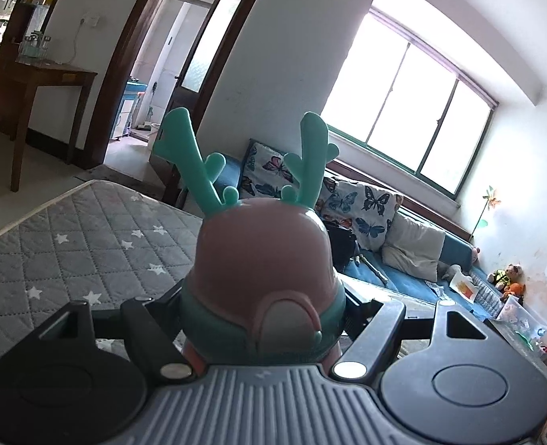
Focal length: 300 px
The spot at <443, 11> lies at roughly 1.86 meters from the camera.
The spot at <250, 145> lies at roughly 2.05 meters from the camera.
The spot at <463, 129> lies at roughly 3.02 meters from the camera.
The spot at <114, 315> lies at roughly 0.08 meters from the camera.
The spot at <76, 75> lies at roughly 1.59 meters from the camera.
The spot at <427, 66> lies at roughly 2.76 meters from the camera.
